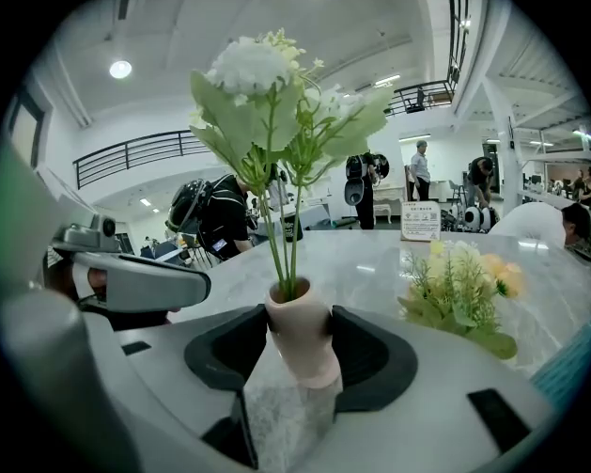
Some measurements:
the spot at pixel column 380, row 227 distance from viewpoint (mm): 2482
estimated depth of the pale pink ceramic vase at column 302, row 348 (mm): 85
the spot at pixel column 252, row 108 distance from viewpoint (mm): 69
measured depth of the spot at pixel column 331, row 260 (mm): 377
the spot at pixel column 349, row 109 distance from viewpoint (mm): 84
straight-line distance the spot at pixel column 241, row 135 to the pale pink ceramic vase at column 302, row 348 (mm): 144
farthest of the spot at pixel column 364, row 253 and the spot at pixel column 318, row 198: spot at pixel column 318, row 198
the spot at pixel column 318, row 198 to the spot at pixel column 349, row 109 straight line (mm): 3617
